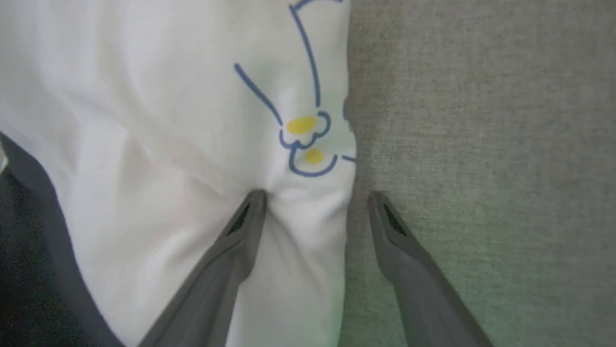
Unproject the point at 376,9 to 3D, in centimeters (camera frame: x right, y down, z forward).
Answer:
(2.8, -6.8, 10.8)

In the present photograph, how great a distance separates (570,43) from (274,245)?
127 millimetres

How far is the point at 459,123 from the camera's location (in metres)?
0.09

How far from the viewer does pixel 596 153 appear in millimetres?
82

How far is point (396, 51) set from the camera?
0.339 ft

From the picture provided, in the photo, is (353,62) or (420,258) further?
(353,62)

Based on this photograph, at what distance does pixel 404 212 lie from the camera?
0.10 m

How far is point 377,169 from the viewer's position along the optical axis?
100 mm

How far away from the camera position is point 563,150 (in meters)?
0.09

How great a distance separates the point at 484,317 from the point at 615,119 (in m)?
0.08

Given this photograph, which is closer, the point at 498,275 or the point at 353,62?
the point at 498,275

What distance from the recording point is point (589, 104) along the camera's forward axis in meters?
0.08

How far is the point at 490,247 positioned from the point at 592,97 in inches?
2.44

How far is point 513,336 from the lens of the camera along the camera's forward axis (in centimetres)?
8.5

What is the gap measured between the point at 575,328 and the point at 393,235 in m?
0.07

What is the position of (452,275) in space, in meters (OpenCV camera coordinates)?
(0.050, 0.035, 0.091)
